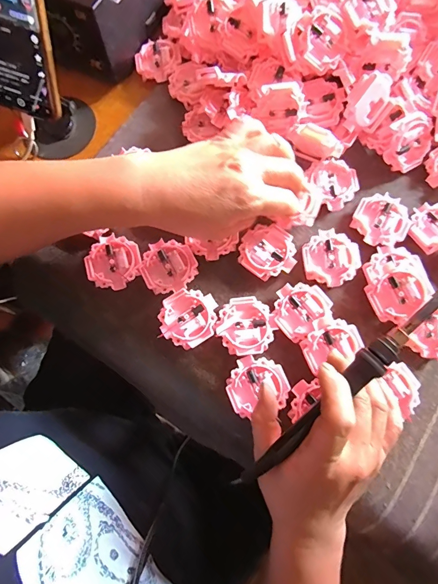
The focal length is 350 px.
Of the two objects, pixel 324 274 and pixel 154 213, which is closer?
pixel 154 213

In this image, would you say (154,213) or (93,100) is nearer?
(154,213)

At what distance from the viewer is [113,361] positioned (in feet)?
1.239

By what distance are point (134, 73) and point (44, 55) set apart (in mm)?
137

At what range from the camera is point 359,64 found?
0.356 meters

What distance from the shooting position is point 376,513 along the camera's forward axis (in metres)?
0.298

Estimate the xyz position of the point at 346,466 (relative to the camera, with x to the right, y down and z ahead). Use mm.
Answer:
(87, 118, 237)

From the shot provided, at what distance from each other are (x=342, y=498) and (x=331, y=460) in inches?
1.79

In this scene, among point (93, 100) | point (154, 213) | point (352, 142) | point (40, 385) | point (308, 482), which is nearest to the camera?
point (308, 482)

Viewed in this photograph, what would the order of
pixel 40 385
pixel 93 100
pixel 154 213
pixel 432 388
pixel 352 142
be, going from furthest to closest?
pixel 40 385, pixel 93 100, pixel 352 142, pixel 432 388, pixel 154 213

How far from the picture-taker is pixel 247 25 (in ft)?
1.164

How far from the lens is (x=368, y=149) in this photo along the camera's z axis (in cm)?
37.8

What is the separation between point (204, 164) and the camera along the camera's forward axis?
274 millimetres

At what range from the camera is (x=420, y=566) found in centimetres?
30.0

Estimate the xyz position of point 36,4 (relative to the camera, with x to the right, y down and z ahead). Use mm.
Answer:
(-142, -223, 272)

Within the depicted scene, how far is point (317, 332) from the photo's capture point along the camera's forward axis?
0.312 meters

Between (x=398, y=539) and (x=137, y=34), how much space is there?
56.9 centimetres

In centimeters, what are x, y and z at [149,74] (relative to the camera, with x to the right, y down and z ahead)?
(-7.9, -25.0, 40.2)

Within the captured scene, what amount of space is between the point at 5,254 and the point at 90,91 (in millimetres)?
235

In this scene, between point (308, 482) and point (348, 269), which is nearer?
point (308, 482)

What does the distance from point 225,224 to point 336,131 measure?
0.186 metres

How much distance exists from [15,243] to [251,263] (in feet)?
0.671

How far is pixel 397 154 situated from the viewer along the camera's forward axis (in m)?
0.350
